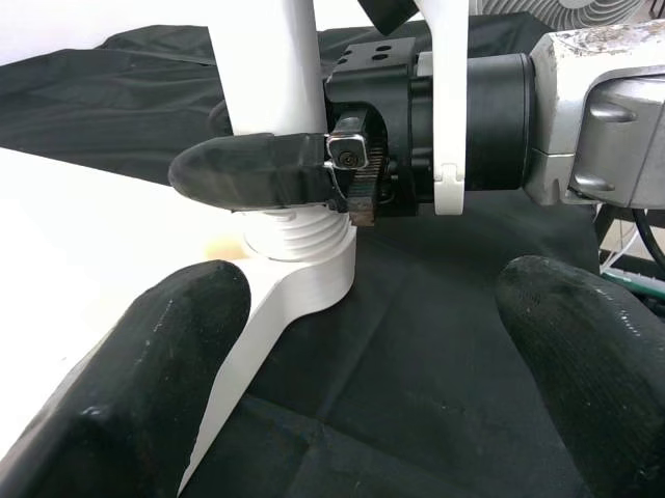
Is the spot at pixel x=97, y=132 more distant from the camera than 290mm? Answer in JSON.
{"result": true}
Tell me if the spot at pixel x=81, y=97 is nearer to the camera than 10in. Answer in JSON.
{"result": false}
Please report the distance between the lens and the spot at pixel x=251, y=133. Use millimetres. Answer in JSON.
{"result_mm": 153}
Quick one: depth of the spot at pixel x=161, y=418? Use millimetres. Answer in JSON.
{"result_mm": 63}
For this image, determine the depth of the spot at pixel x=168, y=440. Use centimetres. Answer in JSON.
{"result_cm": 6.5}
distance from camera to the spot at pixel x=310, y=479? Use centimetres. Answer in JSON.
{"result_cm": 16.2}
